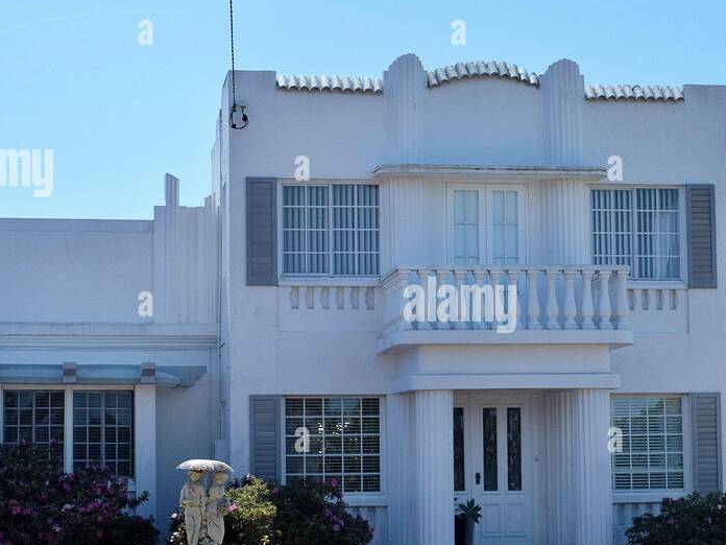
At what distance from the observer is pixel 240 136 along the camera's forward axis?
21074 mm

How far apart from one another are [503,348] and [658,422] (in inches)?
137

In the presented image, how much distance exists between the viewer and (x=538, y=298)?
64.9 feet

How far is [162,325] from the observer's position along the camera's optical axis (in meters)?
22.2

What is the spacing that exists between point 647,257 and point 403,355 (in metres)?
4.48

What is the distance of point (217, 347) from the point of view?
22.3 metres

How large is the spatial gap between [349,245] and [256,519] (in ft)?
17.3

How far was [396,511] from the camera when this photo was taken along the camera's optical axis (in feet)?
67.4

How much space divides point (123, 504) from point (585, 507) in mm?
6747

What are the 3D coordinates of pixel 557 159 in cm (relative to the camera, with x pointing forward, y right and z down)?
(2125, 308, -179)

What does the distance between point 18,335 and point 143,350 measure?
1.95 meters

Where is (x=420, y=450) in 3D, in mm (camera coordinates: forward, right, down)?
(19478, 841, 2592)

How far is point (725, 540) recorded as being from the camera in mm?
19231

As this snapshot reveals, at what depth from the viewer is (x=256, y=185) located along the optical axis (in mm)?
20995

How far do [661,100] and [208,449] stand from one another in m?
9.27

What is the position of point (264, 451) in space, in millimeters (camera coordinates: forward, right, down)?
(20425, -1496, 2717)

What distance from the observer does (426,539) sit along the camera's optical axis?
761 inches

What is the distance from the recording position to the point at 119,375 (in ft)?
68.0
